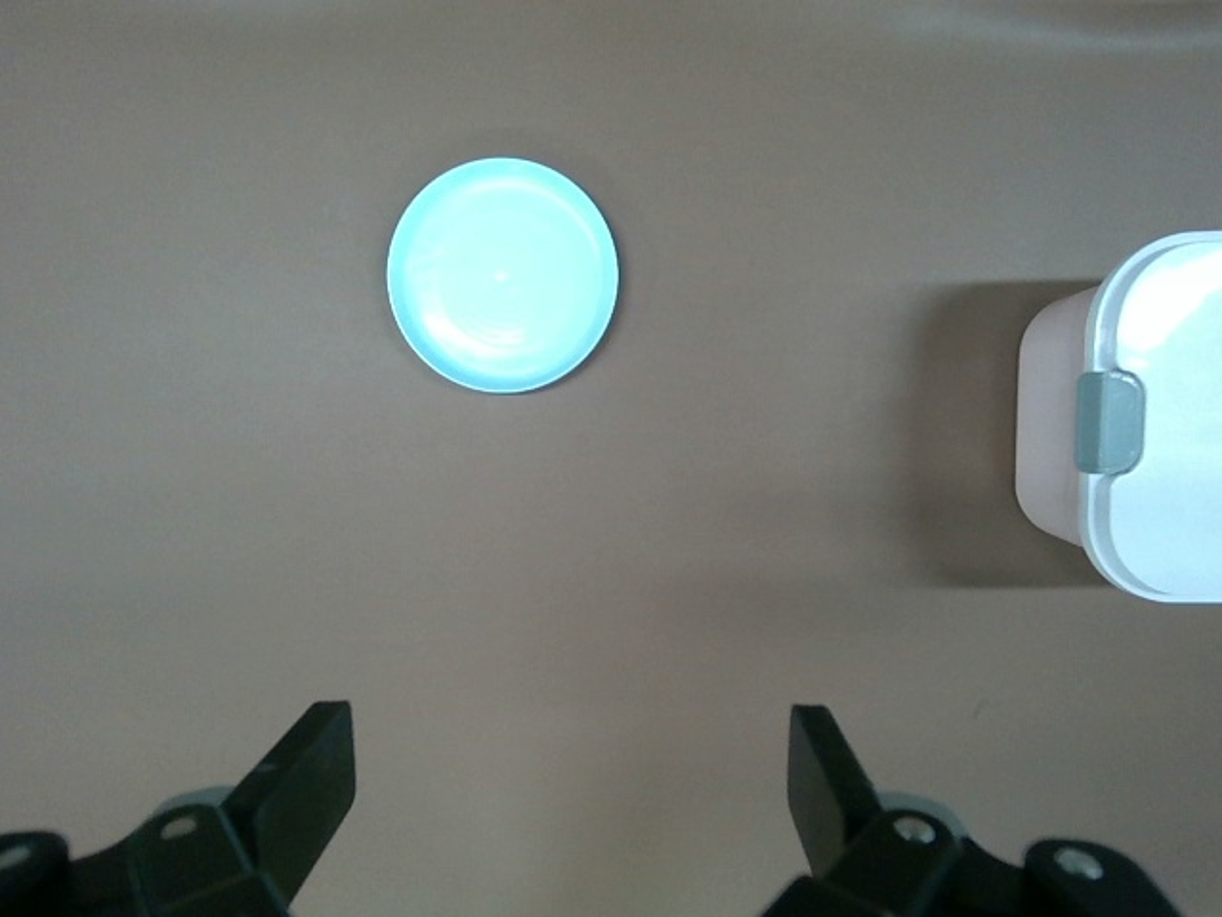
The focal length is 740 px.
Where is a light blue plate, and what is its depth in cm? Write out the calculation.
Position in the image: (503, 272)
Edge pixels: (503, 159), (503, 392)
Span in pixels = 392 - 159 = 233 px
Actual span: about 18.5 cm
Distance = focal length * actual span / span in pixels = 740 * 18.5 / 233 = 58.8 cm
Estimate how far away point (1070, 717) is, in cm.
64.1
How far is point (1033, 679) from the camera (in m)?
0.638
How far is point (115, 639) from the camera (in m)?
0.634
